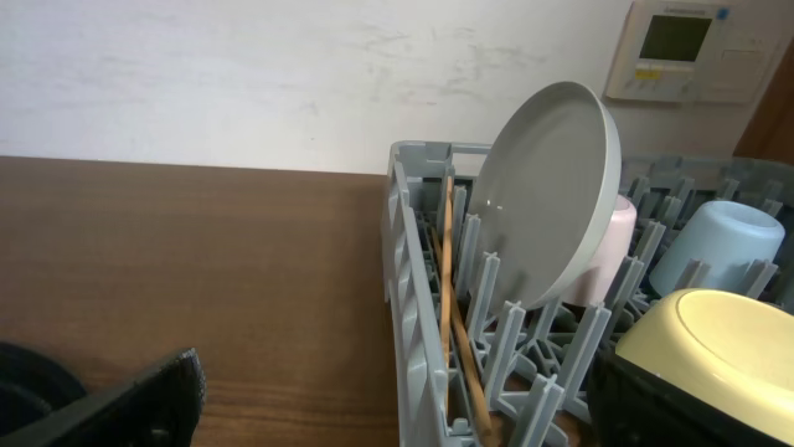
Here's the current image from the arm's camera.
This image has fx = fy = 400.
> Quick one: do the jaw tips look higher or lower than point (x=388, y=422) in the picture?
higher
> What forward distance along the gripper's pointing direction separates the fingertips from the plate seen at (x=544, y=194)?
about 23 centimeters
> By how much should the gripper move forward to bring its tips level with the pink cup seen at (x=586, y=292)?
about 21 centimeters
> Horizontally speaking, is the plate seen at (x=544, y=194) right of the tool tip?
yep
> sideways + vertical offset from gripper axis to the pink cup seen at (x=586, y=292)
16 centimeters to the right, then 12 centimeters down
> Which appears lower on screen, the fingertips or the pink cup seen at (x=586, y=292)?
the fingertips
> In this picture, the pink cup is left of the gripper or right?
right
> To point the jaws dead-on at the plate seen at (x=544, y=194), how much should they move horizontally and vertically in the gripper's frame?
12 centimeters to the right, then 4 centimeters down
